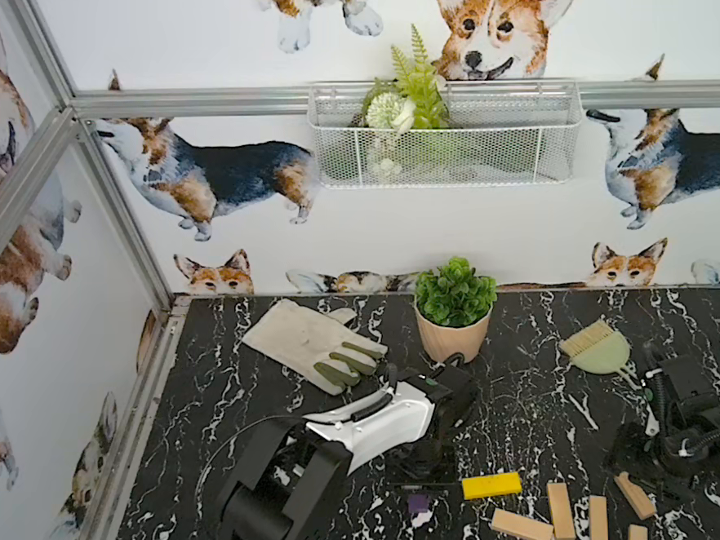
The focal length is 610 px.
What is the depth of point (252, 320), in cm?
119.9
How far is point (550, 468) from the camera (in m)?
0.98
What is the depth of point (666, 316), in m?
1.21
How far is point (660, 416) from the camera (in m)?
0.69
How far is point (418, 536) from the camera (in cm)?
91.5
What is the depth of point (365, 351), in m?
1.13
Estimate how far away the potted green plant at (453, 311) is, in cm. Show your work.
Physical size ≈ 12.9 cm
Edges: (415, 311), (491, 311)
Size in the image = 491 - 415 = 76 px
Distance from the camera = focal length · physical size / size in the image = 610 · 12.9 / 76 = 103.5 cm
